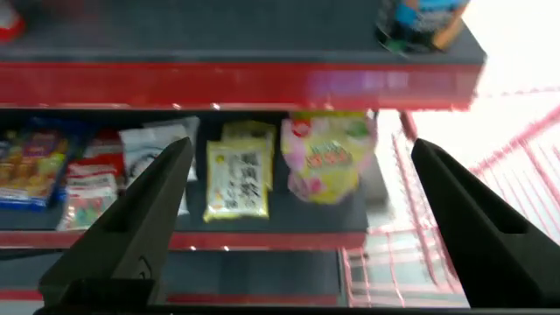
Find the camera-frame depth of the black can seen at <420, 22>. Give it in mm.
about 211 millimeters
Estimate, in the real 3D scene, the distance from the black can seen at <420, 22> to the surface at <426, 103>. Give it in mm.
about 73 millimeters
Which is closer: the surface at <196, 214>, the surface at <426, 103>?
the surface at <426, 103>
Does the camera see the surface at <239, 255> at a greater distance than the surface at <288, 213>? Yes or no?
yes
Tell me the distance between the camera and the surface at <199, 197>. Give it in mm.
about 621 millimeters
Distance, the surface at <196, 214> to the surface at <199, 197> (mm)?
about 41 millimeters
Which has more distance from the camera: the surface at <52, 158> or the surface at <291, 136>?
the surface at <52, 158>
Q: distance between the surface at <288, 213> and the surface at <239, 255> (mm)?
about 428 millimeters
